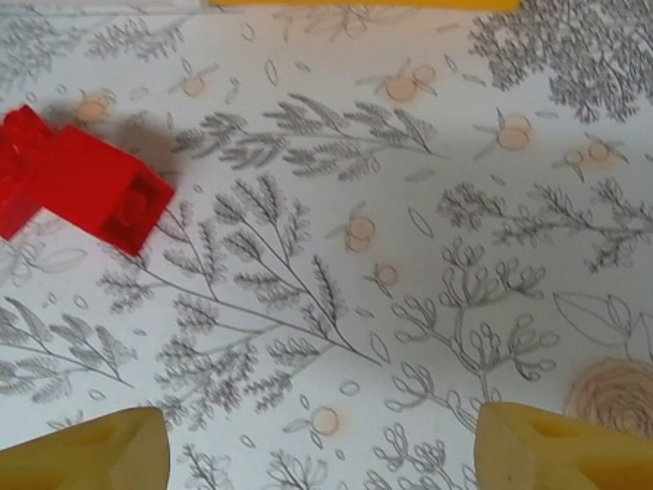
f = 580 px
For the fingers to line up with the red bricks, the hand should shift 9cm to the left.
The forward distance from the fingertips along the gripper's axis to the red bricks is 13cm.
